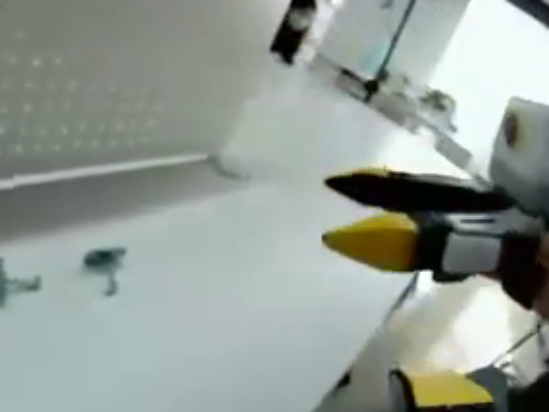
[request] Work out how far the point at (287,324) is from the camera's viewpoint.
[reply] 435 millimetres.
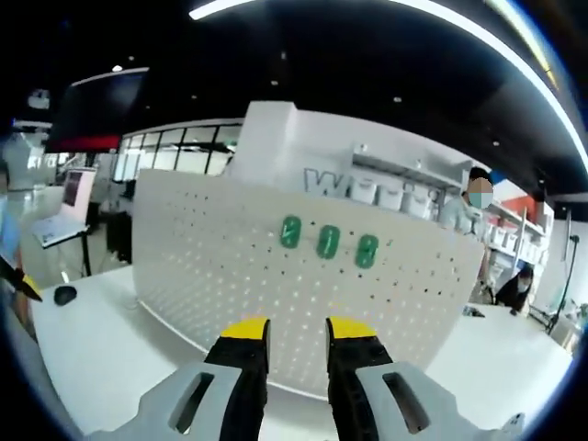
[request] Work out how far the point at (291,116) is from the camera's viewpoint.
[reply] 2585 millimetres.
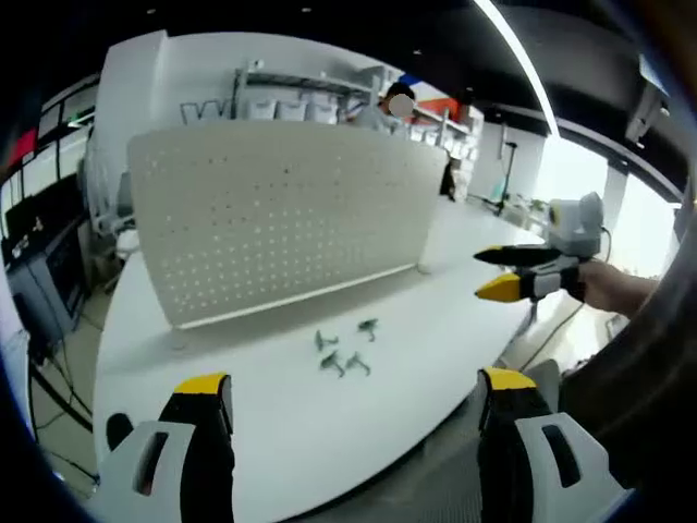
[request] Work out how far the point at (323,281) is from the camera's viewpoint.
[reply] 538 millimetres.
